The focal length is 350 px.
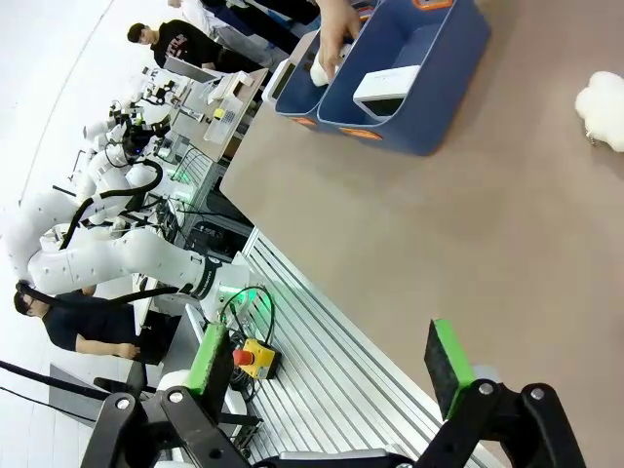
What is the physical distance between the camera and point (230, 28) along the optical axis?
113.06 inches

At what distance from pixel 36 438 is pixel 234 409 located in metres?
2.705

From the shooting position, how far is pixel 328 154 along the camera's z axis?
2.166 feet

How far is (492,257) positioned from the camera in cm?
33.6

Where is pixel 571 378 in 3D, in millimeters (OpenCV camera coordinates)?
(223, 118, 230)

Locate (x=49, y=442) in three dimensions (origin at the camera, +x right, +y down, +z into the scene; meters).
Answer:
(-2.201, 1.680, 2.009)

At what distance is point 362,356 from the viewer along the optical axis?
1.991ft

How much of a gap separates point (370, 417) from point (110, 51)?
4.936m

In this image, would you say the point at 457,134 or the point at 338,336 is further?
the point at 338,336

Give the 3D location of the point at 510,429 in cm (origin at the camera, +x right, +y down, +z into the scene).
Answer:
(5.8, 5.6, 8.3)

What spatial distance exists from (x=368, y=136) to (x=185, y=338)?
1092 mm

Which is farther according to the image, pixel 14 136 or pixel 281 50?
pixel 14 136

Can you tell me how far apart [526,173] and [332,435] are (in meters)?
0.539

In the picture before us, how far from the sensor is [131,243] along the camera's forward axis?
79.6 centimetres

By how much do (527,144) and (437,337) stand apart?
0.329 metres

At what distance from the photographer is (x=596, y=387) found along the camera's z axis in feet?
0.684

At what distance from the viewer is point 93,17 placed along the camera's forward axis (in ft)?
10.829

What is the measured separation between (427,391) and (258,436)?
22.67 inches

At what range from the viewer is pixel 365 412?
1.812ft

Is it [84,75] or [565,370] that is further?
[84,75]

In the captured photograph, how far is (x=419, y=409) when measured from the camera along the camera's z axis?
475mm

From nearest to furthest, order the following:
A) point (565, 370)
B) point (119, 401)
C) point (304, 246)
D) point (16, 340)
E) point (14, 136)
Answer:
1. point (119, 401)
2. point (565, 370)
3. point (304, 246)
4. point (16, 340)
5. point (14, 136)

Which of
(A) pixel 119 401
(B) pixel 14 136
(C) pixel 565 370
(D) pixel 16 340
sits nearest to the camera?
(A) pixel 119 401
